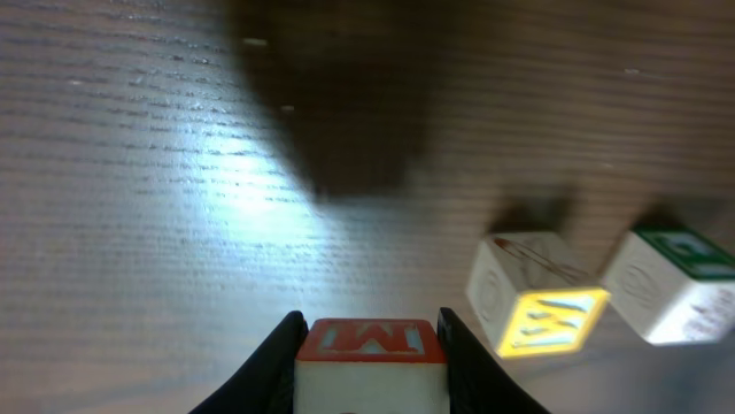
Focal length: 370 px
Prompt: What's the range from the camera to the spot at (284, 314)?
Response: 14.0 centimeters

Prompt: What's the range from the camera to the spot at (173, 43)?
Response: 8.7 centimeters

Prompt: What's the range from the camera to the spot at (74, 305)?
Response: 12.4 centimeters

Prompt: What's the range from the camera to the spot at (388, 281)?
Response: 13.9 centimeters

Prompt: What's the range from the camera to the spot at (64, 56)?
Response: 8.5 centimeters

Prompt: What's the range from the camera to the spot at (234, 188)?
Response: 10.9 centimeters

